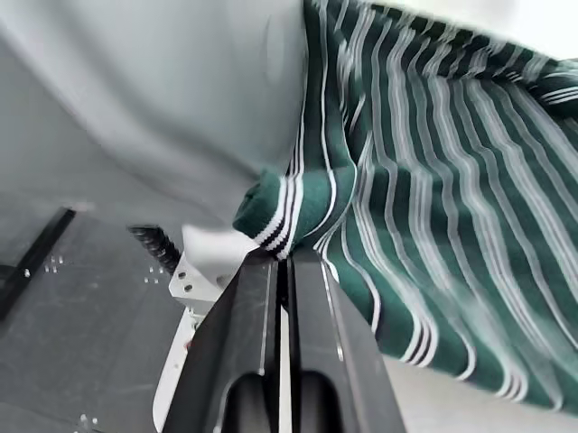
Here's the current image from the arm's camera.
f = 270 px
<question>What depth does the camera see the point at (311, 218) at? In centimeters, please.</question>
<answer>~8.8cm</answer>
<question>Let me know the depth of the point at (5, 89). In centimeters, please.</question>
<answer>~9.0cm</answer>
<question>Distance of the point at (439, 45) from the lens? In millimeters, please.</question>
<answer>~235mm</answer>
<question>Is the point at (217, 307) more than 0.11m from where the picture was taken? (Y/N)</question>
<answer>N</answer>
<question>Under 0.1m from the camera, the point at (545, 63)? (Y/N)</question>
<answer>N</answer>
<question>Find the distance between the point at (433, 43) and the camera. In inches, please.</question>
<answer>~9.3in</answer>
